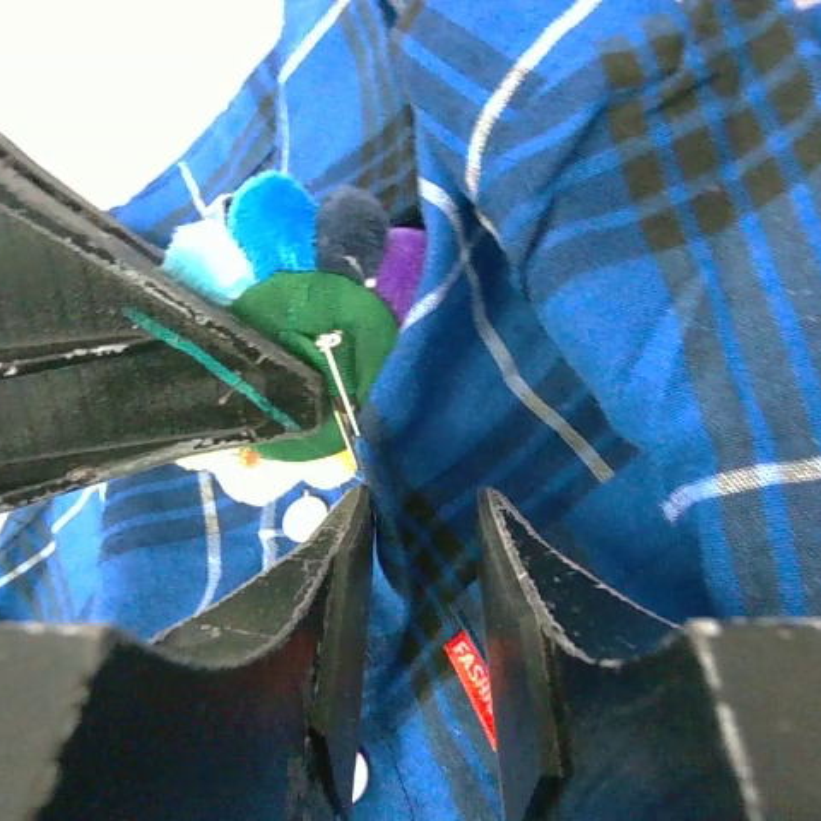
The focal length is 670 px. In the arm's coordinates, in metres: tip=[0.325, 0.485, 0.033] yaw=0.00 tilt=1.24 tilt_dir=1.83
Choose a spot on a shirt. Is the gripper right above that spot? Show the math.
Shirt: at (729, 327)
Going straight down, the gripper lands at: (429, 506)
Error right in the image ~ 0.070 m
Error up in the image ~ 0.019 m
Image right, in the arm's axes = (cos(yaw), sin(yaw)) = (cos(0.00), sin(0.00)) = (1.000, 0.000)
Image up, in the arm's axes = (-sin(yaw), cos(yaw)) = (0.000, 1.000)
Move = error right * image right + error up * image up = 0.070 * (1.000, 0.000) + 0.019 * (0.000, 1.000) = (0.070, 0.019) m
Target = tip + move = (0.325, 0.485) + (0.070, 0.019) = (0.395, 0.504) m
Length of the move = sqrt(0.070**2 + 0.019**2) = 0.073 m
Lined up (within 0.02 m)? 0.073 >= 0.02, so no
